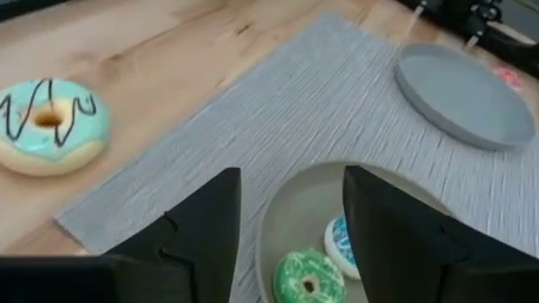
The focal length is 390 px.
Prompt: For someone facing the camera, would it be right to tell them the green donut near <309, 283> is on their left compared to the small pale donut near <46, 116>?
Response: yes

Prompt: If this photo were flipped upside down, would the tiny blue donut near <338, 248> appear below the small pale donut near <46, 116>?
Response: no

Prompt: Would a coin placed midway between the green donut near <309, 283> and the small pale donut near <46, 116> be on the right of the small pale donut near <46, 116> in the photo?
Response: yes

